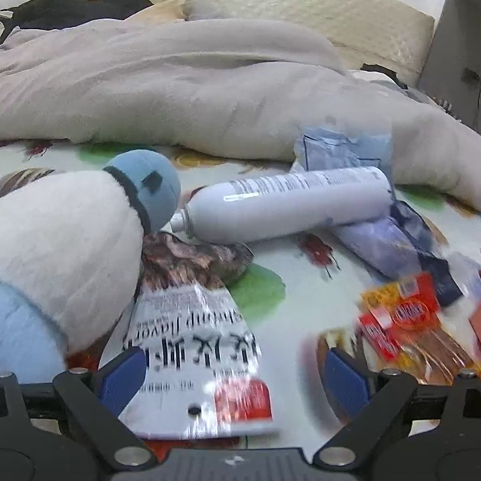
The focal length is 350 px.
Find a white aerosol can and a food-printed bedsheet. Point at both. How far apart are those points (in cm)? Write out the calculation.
White aerosol can: pixel (292, 199), depth ≈ 30.8 cm
Food-printed bedsheet: pixel (283, 287), depth ≈ 30.4 cm
Offset in the image plane ≈ 8.0 cm
Depth offset = 30.8 - 30.4 = 0.4 cm
Straight-line distance = sqrt(offset in the image plane^2 + depth offset^2) = sqrt(8.0^2 + 0.4^2) = 8.0 cm
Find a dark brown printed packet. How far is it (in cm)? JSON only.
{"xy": [190, 257], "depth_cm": 25.0}
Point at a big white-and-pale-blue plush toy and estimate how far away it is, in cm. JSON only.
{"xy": [19, 259], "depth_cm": 13.9}
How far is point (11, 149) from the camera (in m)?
0.39
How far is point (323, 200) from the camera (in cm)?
31.8
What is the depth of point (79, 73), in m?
0.37
